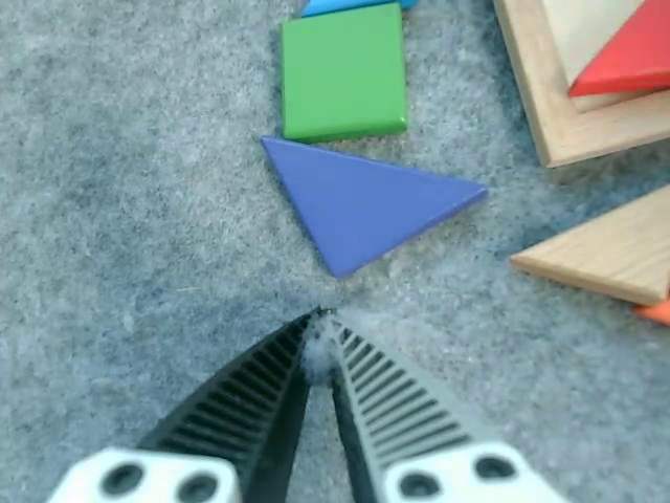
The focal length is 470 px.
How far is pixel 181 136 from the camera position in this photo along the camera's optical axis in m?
0.148

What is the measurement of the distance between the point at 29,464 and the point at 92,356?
40mm

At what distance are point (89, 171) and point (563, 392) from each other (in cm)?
15.4

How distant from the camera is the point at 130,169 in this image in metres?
0.151

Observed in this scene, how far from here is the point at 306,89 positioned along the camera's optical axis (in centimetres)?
13.2

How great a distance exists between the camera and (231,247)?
0.142 m

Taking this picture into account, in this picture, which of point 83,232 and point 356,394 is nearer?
point 356,394

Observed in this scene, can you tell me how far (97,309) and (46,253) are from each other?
1.05 inches

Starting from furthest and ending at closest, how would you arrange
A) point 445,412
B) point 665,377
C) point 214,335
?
point 214,335, point 665,377, point 445,412

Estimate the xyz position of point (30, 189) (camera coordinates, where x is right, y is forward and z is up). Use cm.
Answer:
(-10.1, 15.7, 2.0)

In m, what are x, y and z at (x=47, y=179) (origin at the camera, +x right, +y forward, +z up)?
(-0.095, 0.156, 0.023)

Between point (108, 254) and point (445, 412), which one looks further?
point (108, 254)

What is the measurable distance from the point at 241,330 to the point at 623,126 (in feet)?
0.376

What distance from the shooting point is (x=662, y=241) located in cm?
11.0

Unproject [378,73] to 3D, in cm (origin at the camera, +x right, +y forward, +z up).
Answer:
(1.2, 12.8, 4.8)

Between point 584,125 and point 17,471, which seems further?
point 17,471

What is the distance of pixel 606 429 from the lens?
0.119 meters

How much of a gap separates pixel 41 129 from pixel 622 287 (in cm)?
17.8

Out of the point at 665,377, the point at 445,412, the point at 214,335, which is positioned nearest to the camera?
the point at 445,412

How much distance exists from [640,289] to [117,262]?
0.143 m

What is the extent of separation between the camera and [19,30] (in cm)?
16.4

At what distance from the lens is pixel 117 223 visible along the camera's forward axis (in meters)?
0.150

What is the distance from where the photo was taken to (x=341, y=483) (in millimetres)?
130
